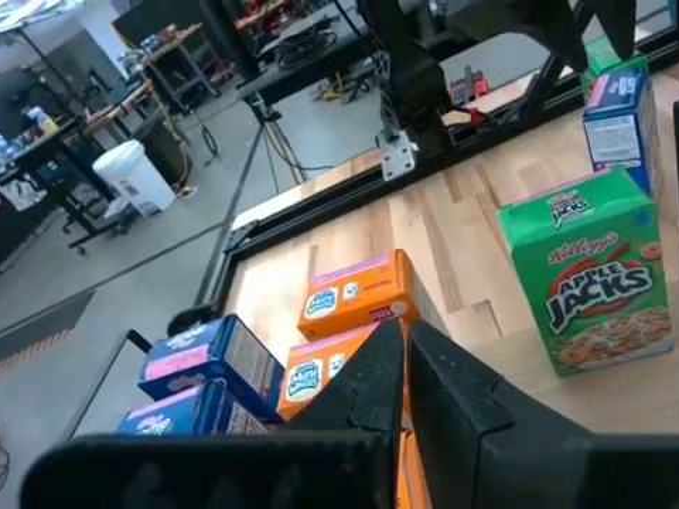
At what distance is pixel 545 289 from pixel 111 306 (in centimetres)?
333.9

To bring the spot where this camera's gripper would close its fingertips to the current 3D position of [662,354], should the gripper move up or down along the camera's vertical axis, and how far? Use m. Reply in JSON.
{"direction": "down", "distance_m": 0.043}

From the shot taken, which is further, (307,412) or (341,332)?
(341,332)

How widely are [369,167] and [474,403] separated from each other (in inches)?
28.97

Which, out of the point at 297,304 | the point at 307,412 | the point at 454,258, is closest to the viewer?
the point at 307,412

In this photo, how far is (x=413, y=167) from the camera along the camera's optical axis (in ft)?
2.206

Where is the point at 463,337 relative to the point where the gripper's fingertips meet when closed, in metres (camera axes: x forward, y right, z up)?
(0.314, 0.101, -0.057)

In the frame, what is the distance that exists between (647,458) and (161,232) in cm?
398.7

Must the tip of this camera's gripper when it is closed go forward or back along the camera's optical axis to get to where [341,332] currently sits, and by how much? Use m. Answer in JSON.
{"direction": "forward", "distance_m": 0.167}

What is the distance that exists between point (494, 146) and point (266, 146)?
3.652 metres

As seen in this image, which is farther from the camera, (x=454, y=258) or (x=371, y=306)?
(x=454, y=258)

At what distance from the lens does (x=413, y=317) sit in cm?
26.5

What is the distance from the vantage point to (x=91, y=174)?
13.823ft

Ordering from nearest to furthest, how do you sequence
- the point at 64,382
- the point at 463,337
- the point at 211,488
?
the point at 211,488 → the point at 463,337 → the point at 64,382

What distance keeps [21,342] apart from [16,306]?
834 mm

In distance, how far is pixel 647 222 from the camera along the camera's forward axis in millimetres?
221

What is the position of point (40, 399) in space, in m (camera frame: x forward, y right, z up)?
(2.633, -1.679, -0.816)

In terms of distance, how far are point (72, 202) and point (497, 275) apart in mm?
4624

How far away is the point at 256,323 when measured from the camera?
0.606 m

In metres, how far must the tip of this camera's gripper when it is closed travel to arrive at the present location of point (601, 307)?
0.201

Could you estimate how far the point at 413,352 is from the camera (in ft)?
0.287

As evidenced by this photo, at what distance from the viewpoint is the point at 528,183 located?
54.6cm

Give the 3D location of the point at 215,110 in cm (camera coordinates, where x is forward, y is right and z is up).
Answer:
(571.8, -151.3, 176.5)

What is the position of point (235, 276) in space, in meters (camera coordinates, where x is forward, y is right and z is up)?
(0.732, -0.163, -0.035)

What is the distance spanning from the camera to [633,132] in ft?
1.182

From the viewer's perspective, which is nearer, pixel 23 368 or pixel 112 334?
pixel 112 334

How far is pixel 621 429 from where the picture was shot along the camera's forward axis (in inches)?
10.12
